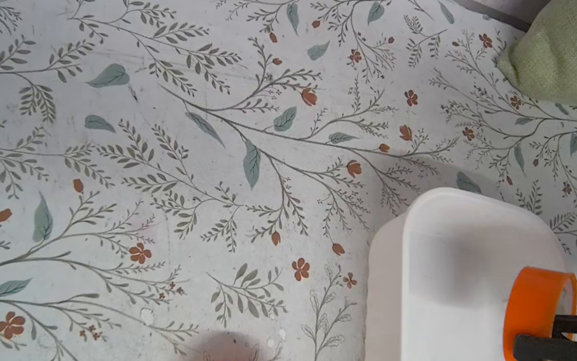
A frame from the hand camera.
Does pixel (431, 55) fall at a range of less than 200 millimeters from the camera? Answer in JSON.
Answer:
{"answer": false}
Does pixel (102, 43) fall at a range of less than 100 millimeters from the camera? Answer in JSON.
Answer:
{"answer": false}
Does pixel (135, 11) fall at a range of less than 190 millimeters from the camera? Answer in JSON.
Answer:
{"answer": false}
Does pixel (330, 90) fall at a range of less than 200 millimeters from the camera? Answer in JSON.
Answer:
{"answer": false}
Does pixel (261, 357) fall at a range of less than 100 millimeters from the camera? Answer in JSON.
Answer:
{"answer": false}
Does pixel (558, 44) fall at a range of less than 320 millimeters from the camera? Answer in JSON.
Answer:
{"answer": false}
